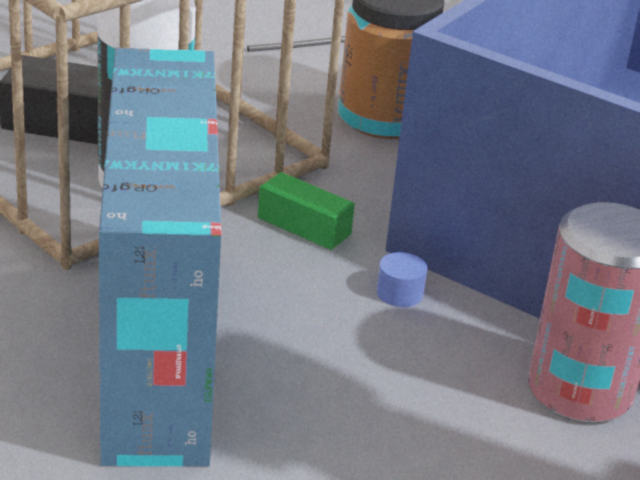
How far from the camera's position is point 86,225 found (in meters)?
1.01

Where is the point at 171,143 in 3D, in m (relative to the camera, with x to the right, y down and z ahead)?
(-0.082, -0.054, 0.794)

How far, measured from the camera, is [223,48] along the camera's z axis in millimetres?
1255

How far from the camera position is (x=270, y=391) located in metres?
0.87

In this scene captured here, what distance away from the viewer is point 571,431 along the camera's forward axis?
0.86 meters

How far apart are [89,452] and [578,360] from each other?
28.9 cm

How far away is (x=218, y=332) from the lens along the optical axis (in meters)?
0.92

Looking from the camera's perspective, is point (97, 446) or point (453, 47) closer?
point (97, 446)

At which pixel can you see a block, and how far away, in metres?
(306, 210), 0.999 metres

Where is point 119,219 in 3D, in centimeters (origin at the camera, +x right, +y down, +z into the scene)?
(-10.2, -1.0, 72.6)

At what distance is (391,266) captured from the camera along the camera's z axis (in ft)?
3.13

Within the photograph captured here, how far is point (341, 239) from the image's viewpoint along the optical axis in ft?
3.31

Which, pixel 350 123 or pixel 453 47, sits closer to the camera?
pixel 453 47

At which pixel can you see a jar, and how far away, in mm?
(379, 62), 1102 mm

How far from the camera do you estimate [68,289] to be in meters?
0.94

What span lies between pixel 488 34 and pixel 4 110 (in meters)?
0.38

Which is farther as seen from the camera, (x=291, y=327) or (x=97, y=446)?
(x=291, y=327)

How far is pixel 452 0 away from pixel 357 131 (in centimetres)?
28.9

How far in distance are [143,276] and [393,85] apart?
0.43 m
